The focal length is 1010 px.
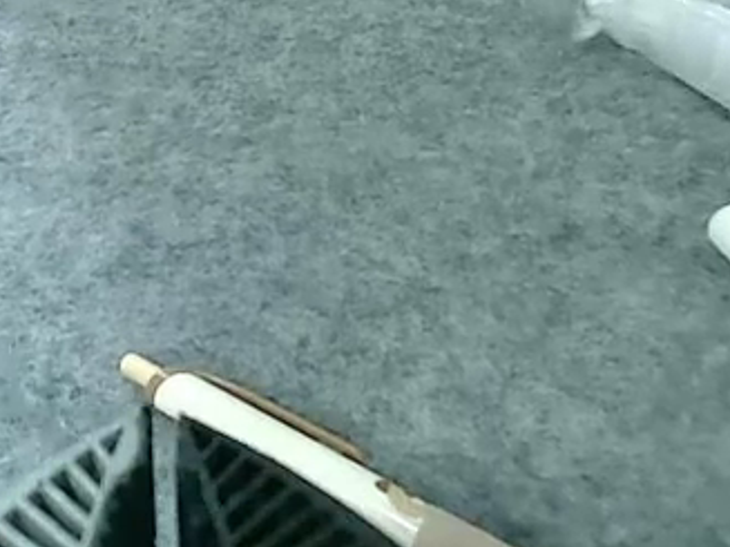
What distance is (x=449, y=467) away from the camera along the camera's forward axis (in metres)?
0.195

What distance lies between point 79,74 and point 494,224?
0.118m

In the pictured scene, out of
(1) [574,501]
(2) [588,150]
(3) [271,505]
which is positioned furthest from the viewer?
(2) [588,150]

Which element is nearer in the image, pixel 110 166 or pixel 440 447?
pixel 440 447

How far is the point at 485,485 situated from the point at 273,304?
0.059 meters

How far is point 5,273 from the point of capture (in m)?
0.230

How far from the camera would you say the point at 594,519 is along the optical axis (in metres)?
0.187

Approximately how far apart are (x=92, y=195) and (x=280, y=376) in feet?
0.230

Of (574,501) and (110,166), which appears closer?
(574,501)

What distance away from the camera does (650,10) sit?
245 mm

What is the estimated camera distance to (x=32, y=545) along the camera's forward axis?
0.099 meters

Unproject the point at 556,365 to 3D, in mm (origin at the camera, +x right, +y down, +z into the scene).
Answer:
(37, 18, 203)

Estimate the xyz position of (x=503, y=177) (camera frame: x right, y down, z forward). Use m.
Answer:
(0.030, -0.021, 0.228)

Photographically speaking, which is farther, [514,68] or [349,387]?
[514,68]

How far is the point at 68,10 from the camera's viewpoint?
0.273 metres

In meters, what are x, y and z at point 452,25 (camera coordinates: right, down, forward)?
(0.021, -0.061, 0.253)

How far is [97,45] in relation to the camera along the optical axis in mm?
265

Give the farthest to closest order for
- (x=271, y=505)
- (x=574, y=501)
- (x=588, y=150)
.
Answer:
(x=588, y=150) > (x=574, y=501) > (x=271, y=505)

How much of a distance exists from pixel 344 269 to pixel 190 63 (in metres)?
0.077

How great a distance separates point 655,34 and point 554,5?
0.083ft

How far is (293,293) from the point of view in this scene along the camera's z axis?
0.219 m

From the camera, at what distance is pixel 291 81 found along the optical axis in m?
0.250

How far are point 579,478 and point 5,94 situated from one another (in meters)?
0.174
